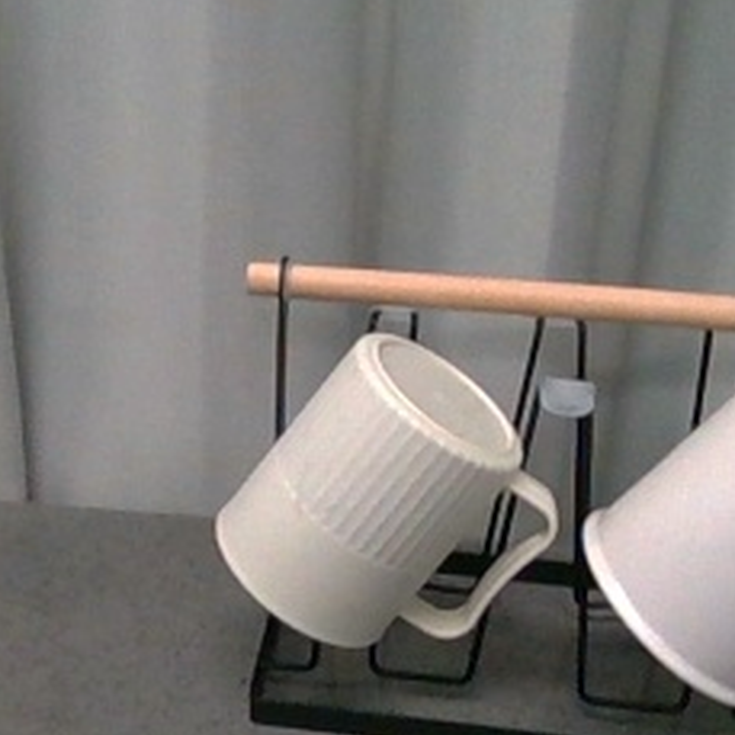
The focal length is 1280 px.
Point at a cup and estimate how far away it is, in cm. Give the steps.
Pixel: (396, 460)
Edge pixels: (302, 629), (487, 399)
Span in pixels = sqrt((487 - 302)^2 + (629 - 399)^2) = 295 px
Real span: about 11.1 cm
Distance = focal length * real span / span in pixels = 1280 * 11.1 / 295 = 48.2 cm
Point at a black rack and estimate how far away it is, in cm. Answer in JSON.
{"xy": [553, 678], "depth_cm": 55.9}
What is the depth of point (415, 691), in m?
0.550
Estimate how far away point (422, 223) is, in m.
0.612
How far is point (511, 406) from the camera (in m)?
0.542
